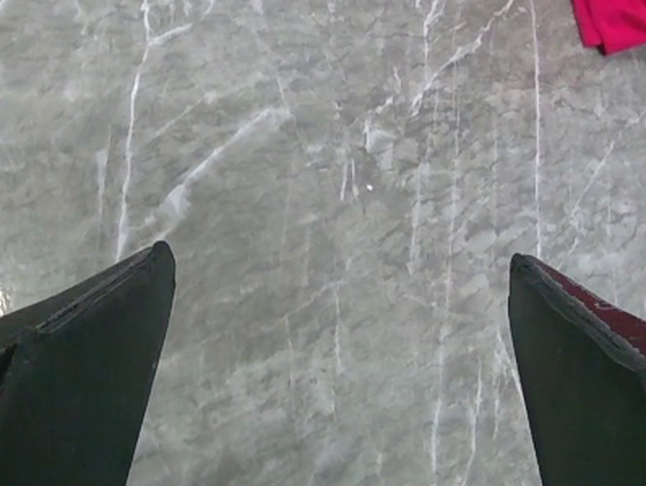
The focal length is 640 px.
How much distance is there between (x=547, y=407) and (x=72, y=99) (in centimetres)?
29.8

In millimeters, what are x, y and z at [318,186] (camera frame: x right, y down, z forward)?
(-2, -35, 387)

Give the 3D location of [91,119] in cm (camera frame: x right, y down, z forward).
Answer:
(-12.2, -6.6, 33.9)

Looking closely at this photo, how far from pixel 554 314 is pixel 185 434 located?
9.93 inches

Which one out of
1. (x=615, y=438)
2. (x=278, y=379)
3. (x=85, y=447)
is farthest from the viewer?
(x=278, y=379)

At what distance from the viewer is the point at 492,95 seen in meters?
0.467

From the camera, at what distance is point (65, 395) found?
10.3cm

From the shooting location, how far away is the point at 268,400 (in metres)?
0.346

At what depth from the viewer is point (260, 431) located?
0.341 meters

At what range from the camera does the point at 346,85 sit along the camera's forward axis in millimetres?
412

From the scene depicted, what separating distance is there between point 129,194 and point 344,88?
0.156 meters

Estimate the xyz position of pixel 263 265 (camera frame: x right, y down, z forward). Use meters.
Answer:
(-0.033, 0.012, 0.361)

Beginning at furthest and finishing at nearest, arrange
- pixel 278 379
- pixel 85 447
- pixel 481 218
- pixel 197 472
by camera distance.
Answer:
pixel 481 218 → pixel 278 379 → pixel 197 472 → pixel 85 447

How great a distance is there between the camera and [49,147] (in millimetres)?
327

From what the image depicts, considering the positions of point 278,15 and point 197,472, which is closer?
point 197,472

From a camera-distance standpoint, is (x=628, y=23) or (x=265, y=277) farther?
(x=628, y=23)

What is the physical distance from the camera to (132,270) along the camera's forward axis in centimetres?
12.9

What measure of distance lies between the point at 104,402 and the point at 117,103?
10.32 inches

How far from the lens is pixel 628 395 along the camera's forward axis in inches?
3.24

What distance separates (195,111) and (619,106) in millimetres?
370

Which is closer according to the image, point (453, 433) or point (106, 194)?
point (106, 194)

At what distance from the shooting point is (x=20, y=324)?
0.101 metres

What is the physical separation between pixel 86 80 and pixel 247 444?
209 mm
